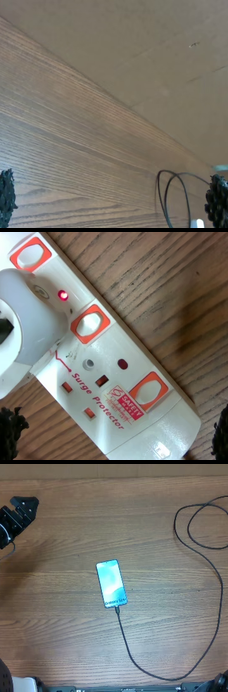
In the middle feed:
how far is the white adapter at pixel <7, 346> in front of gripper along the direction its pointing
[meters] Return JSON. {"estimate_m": 0.014}
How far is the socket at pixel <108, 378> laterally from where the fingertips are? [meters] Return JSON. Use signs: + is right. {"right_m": -0.007}
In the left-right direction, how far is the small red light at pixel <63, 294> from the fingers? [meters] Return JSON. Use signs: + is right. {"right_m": -0.033}
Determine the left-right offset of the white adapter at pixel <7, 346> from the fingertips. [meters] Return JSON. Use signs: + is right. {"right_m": -0.052}
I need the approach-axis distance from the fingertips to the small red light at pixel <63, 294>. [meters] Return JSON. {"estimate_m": 0.052}
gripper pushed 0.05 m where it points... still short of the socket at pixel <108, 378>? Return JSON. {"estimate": false}
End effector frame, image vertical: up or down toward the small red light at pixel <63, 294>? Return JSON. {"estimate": "up"}
